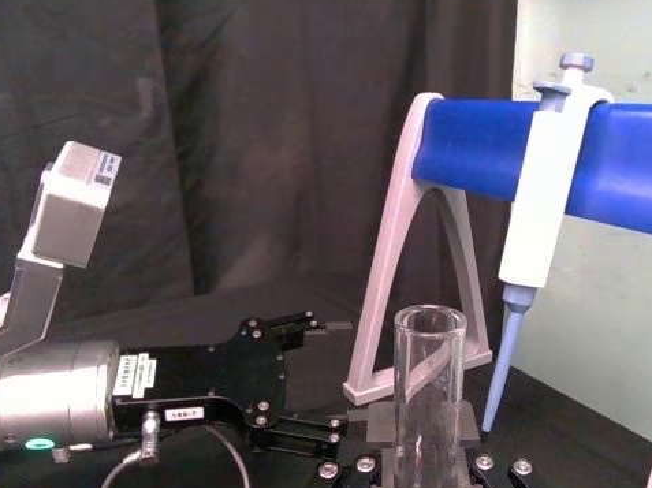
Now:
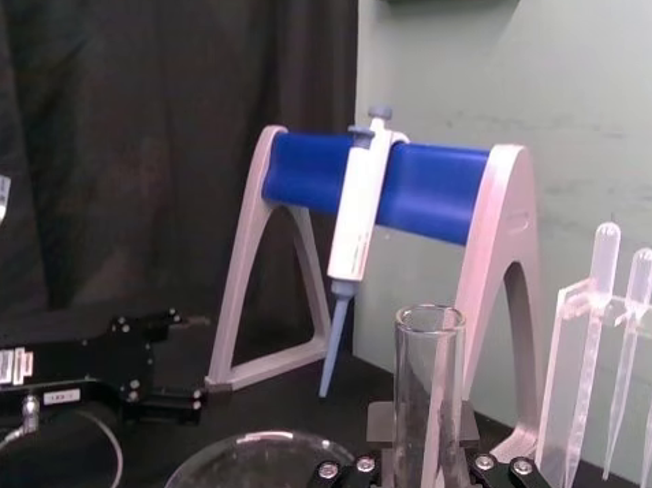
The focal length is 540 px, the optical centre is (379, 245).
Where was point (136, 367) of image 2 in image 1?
[266, 382]
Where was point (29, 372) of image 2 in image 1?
[150, 383]
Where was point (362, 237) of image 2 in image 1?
[549, 230]
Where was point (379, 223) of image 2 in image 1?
[568, 213]
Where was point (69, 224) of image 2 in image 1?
[213, 207]
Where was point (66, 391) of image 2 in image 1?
[188, 408]
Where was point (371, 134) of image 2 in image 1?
[564, 91]
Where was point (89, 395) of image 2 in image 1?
[213, 414]
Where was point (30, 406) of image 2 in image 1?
[150, 425]
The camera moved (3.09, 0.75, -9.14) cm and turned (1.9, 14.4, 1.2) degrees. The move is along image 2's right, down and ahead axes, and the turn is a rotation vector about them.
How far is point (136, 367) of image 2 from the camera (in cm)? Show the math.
Same point in image 1: (266, 382)
Lens distortion: small
Without the rotation = (266, 382) rotated by (-1.9, -14.4, -1.2) degrees = (115, 419)
Shift in y = 419 - 367 = 52 px
Pixels from centre = 419 - 245 = 174 px
Depth = (focal length * move down - pixels from centre * move ahead) / shift = (540 * 0.75 - 174 * (-9.14)) / 52 = (405 - (-1590.36)) / 52 = 1995.36 / 52 = 38.4 cm
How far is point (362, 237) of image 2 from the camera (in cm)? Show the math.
Same point in image 1: (549, 230)
Lens distortion: small
Without the rotation = (549, 230) rotated by (-1.9, -14.4, -1.2) degrees = (408, 246)
Shift in x = 408 - 362 = 46 px
Pixels from centre = 408 - 379 = 29 px
Depth = (focal length * move right - pixels from centre * move ahead) / shift = (540 * 3.09 - 29 * (-9.14)) / 46 = (1668.6 - (-265.06)) / 46 = 1933.66 / 46 = 42.0 cm
